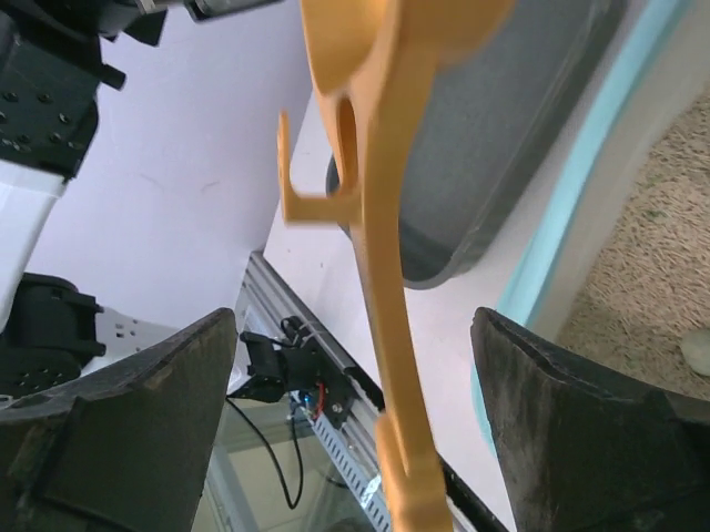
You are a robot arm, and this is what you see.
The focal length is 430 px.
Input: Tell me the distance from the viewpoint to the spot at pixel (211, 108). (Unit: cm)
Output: 69.9 cm
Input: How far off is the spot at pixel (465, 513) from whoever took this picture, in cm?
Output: 44.9 cm
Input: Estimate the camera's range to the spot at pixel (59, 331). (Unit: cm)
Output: 37.1 cm
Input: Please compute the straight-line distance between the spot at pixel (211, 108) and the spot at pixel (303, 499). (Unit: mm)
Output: 645 mm
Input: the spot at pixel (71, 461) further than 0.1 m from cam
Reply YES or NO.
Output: NO
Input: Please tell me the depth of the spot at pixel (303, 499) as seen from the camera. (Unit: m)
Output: 0.682 m
